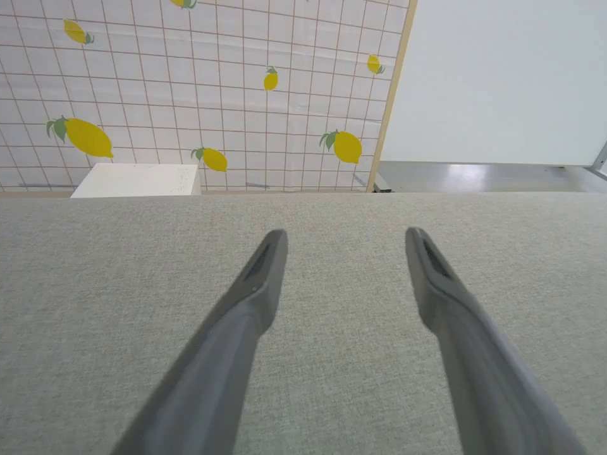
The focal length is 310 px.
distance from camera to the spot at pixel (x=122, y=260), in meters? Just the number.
0.221

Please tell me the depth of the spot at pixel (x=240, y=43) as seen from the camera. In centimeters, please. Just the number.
62.6

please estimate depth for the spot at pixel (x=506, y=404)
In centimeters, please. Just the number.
6.0

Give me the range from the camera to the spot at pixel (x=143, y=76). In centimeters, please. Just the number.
63.8

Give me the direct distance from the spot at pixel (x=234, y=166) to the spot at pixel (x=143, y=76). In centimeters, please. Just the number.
26.4

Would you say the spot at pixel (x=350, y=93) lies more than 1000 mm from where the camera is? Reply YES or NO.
NO

